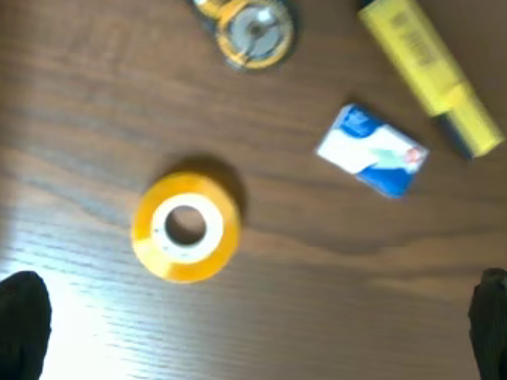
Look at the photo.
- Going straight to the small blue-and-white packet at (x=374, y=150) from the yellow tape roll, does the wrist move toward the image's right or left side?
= right
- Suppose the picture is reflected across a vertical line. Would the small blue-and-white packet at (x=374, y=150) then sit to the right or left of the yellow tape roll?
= left
